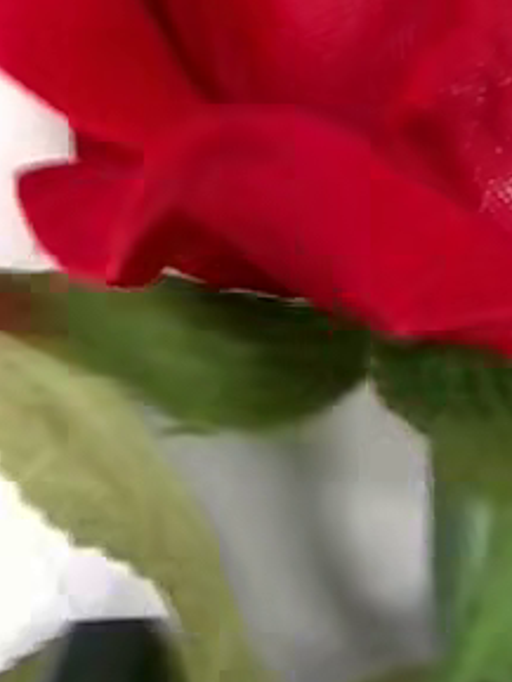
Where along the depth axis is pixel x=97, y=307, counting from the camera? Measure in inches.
The depth is 3.6 in.
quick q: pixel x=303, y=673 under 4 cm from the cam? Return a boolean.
false
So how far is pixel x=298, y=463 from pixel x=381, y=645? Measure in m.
Roughly 0.019 m.
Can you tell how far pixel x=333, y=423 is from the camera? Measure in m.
Its depth is about 0.094 m.
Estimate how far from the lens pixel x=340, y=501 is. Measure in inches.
Close to 3.7 in.
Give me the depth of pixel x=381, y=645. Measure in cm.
I'd estimate 9.6 cm.
